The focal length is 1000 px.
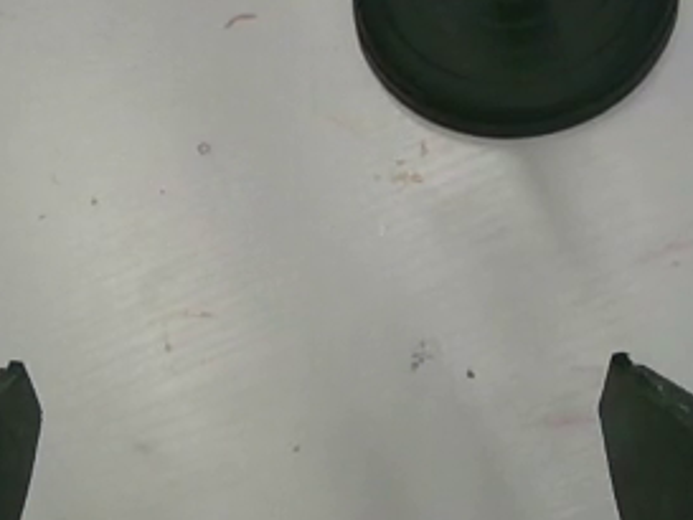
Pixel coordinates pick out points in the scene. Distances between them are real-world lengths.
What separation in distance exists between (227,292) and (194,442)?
50 mm

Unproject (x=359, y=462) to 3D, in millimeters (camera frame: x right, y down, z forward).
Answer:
(4, 62, 305)

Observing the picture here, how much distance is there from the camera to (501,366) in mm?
306

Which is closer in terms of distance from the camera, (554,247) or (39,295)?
(554,247)

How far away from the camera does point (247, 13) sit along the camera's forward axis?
1.194 feet

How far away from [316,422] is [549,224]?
97mm

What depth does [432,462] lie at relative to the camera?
11.83 inches

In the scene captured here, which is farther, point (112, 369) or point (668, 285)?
point (112, 369)

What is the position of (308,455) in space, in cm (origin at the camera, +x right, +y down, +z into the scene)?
(-1.2, 6.0, 30.8)

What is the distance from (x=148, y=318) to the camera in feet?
1.091

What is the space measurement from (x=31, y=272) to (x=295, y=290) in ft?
0.312

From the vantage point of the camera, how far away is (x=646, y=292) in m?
0.305

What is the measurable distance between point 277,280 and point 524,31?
11.5 centimetres

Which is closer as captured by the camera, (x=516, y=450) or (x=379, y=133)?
(x=516, y=450)

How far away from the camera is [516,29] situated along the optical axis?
1.071 feet

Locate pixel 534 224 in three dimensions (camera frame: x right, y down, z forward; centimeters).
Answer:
(6.0, -1.1, 31.8)

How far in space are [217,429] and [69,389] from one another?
5.3cm

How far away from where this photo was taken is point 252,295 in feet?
1.077

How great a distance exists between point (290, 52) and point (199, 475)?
150mm

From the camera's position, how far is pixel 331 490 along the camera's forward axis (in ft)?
0.995

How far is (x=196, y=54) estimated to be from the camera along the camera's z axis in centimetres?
36.2
